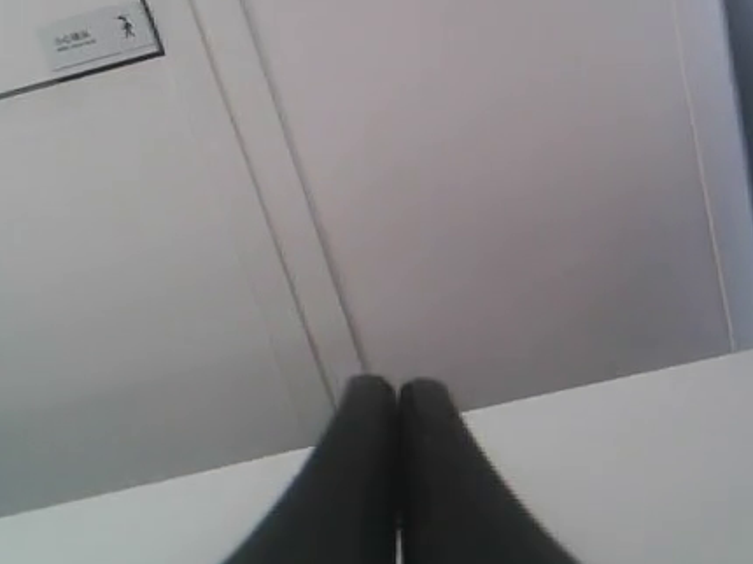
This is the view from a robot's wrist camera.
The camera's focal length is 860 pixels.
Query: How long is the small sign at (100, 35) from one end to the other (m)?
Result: ~0.153 meters
